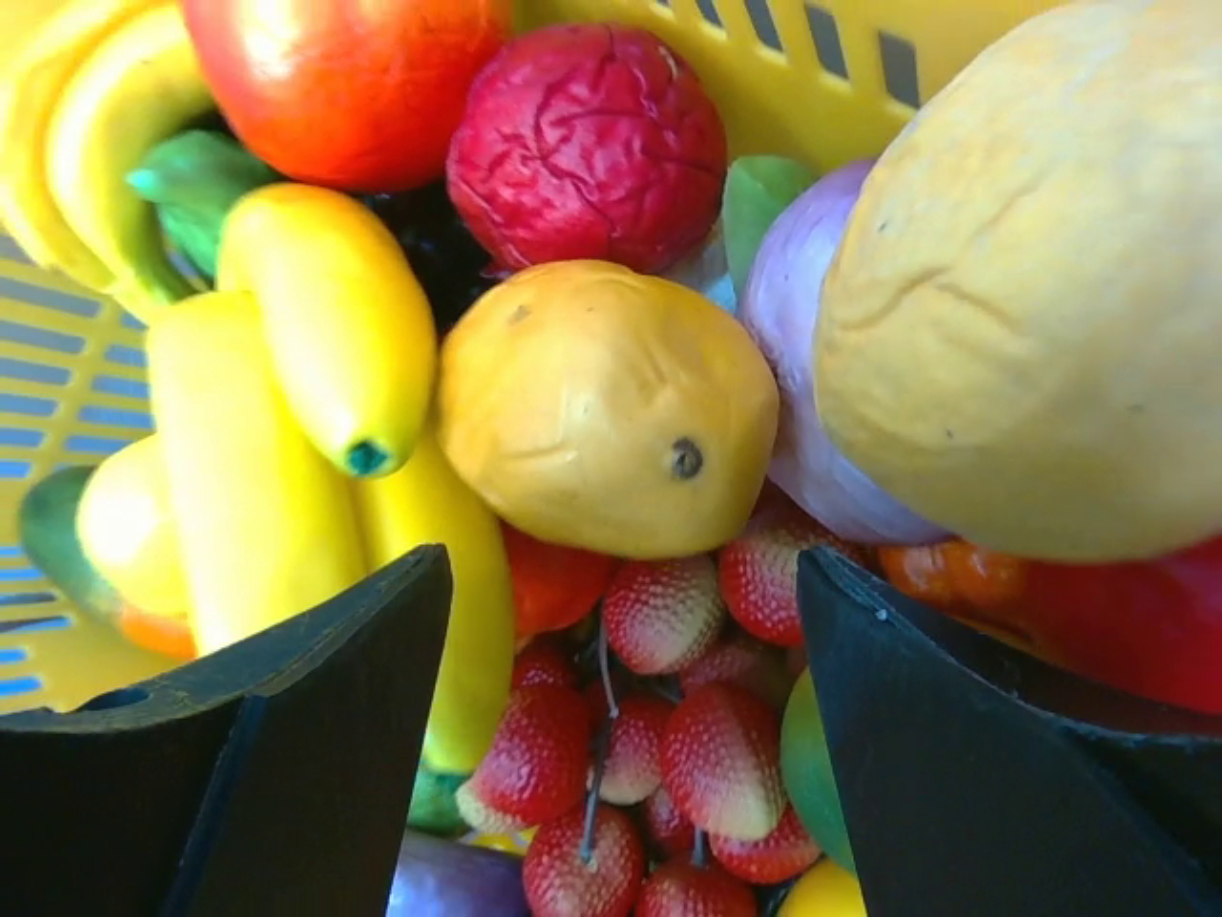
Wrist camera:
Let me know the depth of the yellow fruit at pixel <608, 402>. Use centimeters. The estimated depth of the yellow fruit at pixel <608, 402> from the camera is 13 cm.
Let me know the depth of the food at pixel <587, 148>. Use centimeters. The estimated depth of the food at pixel <587, 148> from the camera is 16 cm.
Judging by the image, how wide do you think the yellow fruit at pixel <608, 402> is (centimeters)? The yellow fruit at pixel <608, 402> measures 7 cm across.
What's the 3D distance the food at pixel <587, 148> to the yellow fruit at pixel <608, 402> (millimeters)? The food at pixel <587, 148> and the yellow fruit at pixel <608, 402> are 64 mm apart.
